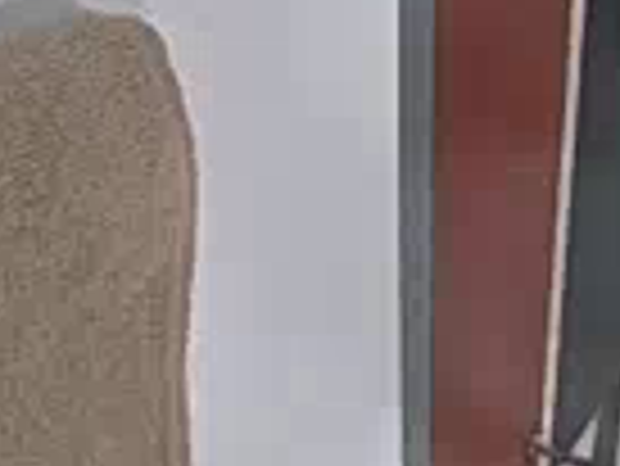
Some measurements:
What's the range from the camera to the spot at (427, 42)?
2.12 m

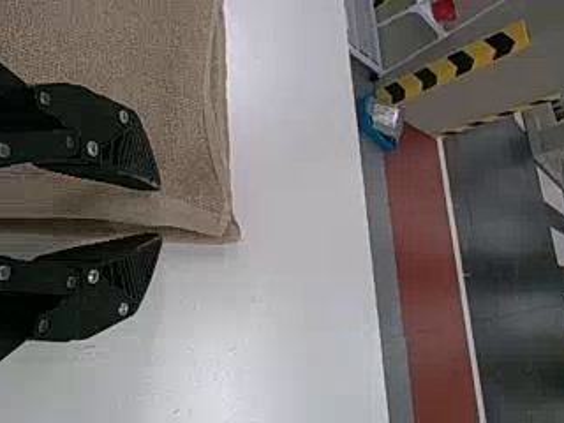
What's the range from the camera to the spot at (432, 138)?
2.82 m

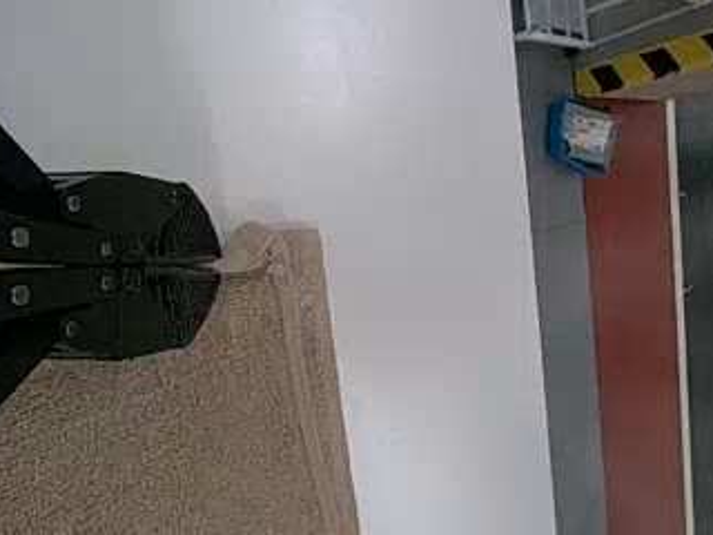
What's the range from the camera to the spot at (203, 50)?
0.23 m

